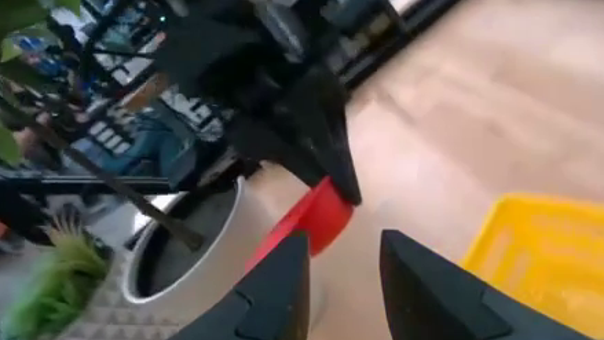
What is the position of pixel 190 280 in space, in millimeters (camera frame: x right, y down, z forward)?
(-78, 77, 312)

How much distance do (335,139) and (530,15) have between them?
390 millimetres

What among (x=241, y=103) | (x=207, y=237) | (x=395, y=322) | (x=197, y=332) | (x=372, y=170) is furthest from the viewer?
(x=372, y=170)

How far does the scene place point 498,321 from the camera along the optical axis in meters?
0.064

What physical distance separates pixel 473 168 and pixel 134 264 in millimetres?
319

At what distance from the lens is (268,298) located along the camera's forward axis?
7.1cm

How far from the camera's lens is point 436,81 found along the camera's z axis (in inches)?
21.73

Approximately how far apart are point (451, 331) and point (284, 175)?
1.842 feet

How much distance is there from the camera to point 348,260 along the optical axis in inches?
17.04

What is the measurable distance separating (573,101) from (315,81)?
0.881 ft

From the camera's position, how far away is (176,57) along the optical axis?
0.779 ft

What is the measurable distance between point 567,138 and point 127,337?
442mm

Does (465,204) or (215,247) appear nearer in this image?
(215,247)

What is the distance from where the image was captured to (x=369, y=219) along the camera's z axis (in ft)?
1.494

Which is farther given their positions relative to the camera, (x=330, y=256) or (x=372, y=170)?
(x=372, y=170)

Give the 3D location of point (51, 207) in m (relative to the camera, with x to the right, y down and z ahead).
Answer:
(-0.347, 0.052, 0.625)

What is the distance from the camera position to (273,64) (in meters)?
0.276

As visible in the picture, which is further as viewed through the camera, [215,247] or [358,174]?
[358,174]

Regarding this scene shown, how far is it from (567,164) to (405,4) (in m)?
0.463

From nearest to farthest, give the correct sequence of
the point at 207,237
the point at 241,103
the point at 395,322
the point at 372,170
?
1. the point at 395,322
2. the point at 241,103
3. the point at 207,237
4. the point at 372,170

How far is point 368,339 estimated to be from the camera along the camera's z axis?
0.358 metres

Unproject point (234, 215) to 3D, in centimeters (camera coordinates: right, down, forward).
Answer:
(-4.9, 3.3, 32.9)

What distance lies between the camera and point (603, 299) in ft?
0.875
